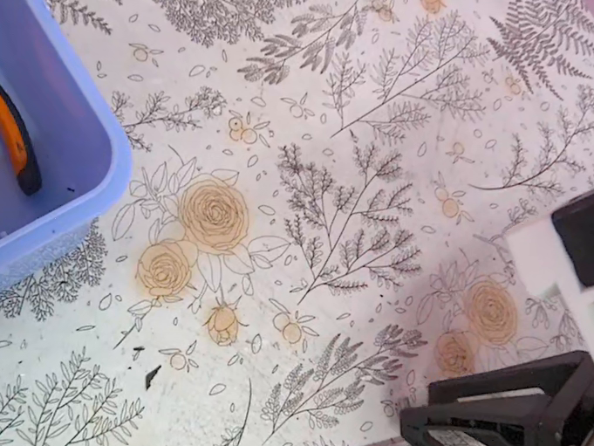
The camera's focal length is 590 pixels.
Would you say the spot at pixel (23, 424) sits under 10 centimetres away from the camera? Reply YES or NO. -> NO
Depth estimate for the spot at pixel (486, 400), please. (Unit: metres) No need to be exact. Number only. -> 0.28
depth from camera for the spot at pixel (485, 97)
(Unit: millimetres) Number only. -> 432
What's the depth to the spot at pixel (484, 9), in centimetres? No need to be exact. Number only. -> 46
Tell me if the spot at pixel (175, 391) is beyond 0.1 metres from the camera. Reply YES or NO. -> YES
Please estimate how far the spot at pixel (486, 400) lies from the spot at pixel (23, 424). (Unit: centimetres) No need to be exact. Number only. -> 21
